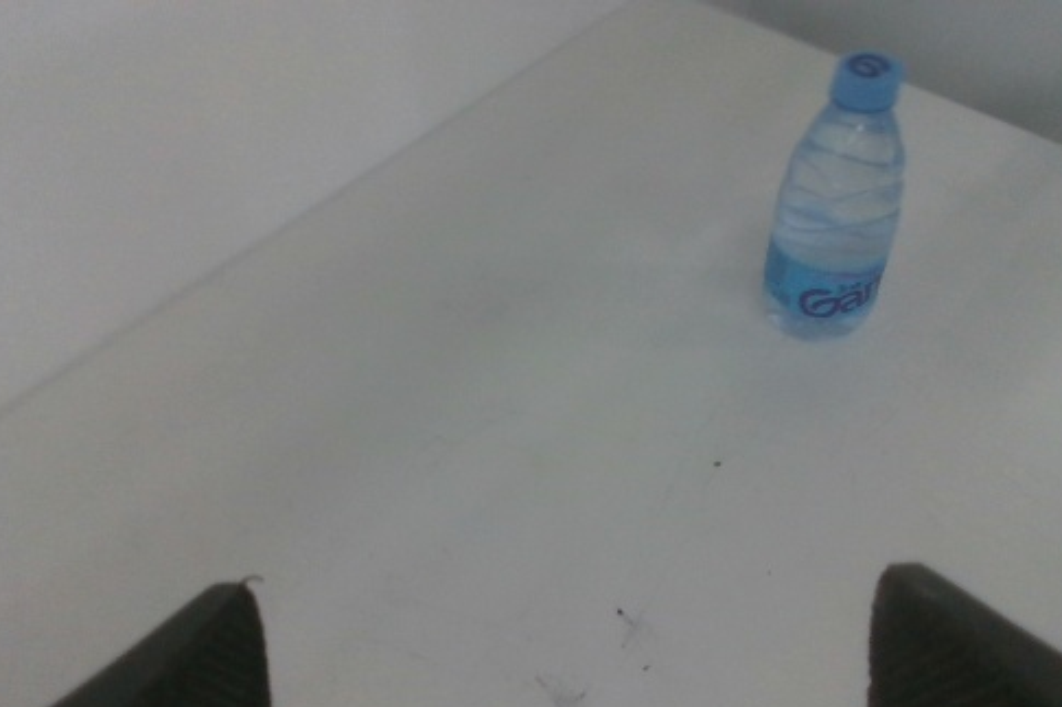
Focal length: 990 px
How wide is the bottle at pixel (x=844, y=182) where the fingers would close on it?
around 59 mm
